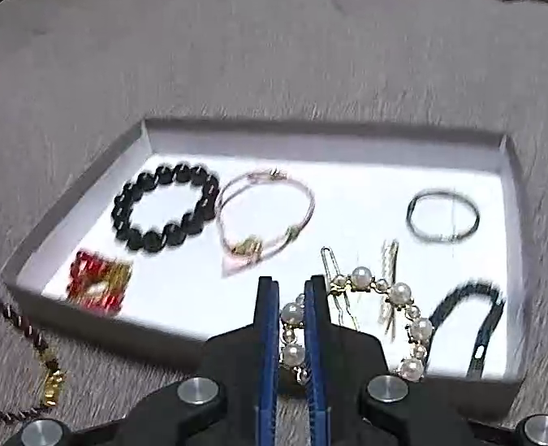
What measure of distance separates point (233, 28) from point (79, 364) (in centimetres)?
48.0

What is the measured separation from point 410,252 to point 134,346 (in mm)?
166

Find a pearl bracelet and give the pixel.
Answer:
(394, 315)

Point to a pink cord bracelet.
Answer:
(265,214)

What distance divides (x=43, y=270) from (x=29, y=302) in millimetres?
41

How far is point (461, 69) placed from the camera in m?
0.454

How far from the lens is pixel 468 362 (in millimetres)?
228

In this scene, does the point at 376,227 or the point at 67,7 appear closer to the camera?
the point at 376,227

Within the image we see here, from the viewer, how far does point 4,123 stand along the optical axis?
500mm

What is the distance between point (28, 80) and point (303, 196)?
0.451 m

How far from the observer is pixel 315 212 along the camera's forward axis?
13.02 inches

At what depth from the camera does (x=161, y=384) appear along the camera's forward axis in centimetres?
24.6

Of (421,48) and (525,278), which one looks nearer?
(525,278)

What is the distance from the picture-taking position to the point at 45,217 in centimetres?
31.4

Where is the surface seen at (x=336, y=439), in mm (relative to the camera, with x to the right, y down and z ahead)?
(10, 35, 75)

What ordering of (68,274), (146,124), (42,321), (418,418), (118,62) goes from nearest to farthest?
(418,418), (42,321), (68,274), (146,124), (118,62)

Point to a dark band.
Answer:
(472, 311)

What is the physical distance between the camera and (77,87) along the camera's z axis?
53.9cm

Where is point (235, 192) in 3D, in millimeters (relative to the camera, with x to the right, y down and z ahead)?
(-28, -22, 361)

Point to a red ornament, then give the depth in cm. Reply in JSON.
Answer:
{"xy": [98, 280], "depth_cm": 30.6}

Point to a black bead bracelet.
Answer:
(166, 207)

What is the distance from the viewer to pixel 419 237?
0.296 m

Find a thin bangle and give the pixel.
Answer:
(443,215)
